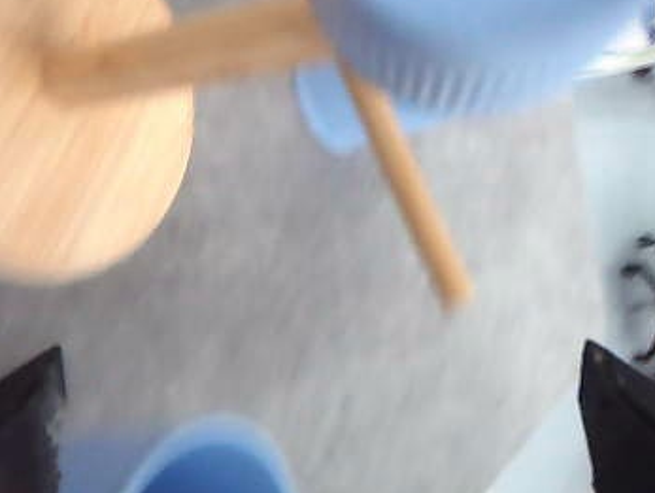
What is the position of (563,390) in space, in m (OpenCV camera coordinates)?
(0.216, 0.130, 0.804)

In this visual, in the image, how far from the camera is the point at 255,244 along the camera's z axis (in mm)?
444

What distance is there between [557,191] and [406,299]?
33.3cm

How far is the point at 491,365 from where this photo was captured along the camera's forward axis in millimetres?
677

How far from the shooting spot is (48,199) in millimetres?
320

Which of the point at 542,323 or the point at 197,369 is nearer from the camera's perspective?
the point at 197,369

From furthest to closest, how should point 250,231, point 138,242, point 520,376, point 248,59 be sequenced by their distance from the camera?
point 520,376 > point 250,231 > point 138,242 > point 248,59

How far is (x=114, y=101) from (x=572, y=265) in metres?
0.631

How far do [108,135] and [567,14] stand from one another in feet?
0.792

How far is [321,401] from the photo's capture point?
19.03 inches

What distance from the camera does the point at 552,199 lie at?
0.824m

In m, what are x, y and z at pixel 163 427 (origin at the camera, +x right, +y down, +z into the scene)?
(-0.071, 0.078, 0.383)

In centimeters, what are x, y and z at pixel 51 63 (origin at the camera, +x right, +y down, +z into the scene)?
(-10.4, -6.9, 31.9)

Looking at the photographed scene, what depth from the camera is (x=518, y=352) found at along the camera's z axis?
72.3 cm

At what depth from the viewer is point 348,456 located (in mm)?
502

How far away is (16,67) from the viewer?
31.0cm

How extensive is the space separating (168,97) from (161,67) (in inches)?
3.42

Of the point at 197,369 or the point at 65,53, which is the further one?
the point at 197,369

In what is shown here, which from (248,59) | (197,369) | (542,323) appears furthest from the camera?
(542,323)

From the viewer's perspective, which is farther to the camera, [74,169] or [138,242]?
[138,242]

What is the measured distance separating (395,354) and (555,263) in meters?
0.320

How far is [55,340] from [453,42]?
23.8 cm

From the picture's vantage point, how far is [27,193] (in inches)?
12.30
